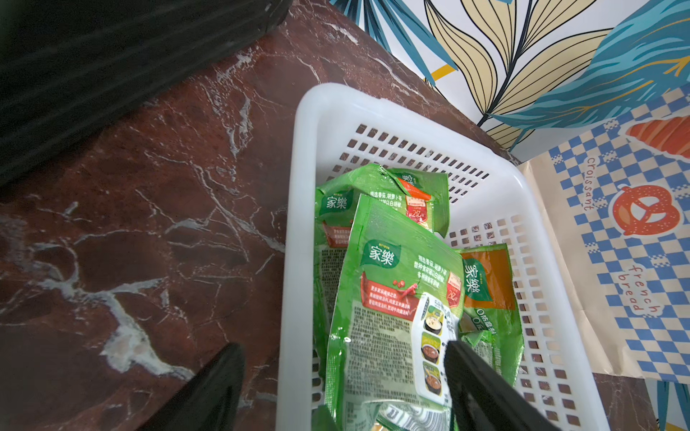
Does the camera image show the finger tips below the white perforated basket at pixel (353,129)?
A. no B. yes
B. yes

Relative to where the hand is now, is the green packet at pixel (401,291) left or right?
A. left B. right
B. right

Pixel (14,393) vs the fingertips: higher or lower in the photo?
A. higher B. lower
B. lower

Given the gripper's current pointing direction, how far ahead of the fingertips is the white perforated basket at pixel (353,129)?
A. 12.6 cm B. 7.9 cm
A. 12.6 cm

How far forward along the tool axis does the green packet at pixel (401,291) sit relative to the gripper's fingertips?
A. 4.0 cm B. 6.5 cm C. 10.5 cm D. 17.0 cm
B. 6.5 cm

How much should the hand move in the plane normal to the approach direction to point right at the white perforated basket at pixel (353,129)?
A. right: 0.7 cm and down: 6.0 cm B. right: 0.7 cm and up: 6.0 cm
B. right: 0.7 cm and up: 6.0 cm

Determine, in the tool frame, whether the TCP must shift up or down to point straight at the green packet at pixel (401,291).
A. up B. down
B. down

